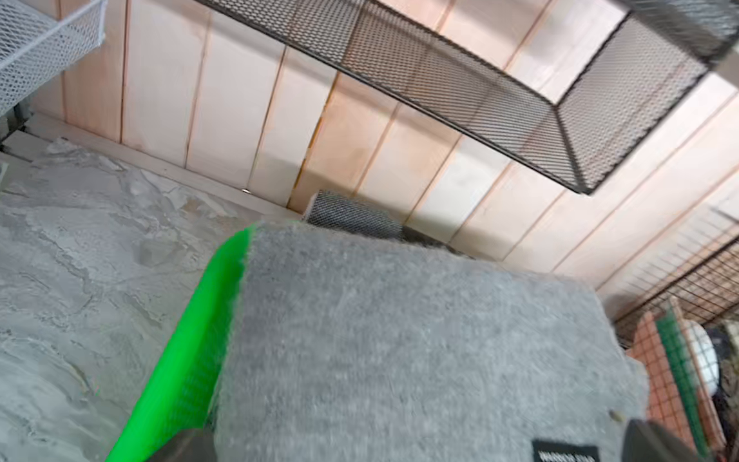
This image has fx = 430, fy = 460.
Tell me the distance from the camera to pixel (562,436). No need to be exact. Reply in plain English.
Approximately 30 centimeters.

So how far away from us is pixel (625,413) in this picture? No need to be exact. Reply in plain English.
30 centimeters from the camera.

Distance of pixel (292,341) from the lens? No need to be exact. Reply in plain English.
It's 28 centimeters away.

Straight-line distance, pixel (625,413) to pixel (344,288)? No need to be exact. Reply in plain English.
The distance is about 22 centimeters.

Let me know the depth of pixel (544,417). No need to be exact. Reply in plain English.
Depth: 30 centimeters.

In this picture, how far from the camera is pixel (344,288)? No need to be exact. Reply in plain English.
Looks like 30 centimeters.

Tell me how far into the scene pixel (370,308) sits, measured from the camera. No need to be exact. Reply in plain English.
Roughly 30 centimeters from the viewpoint.

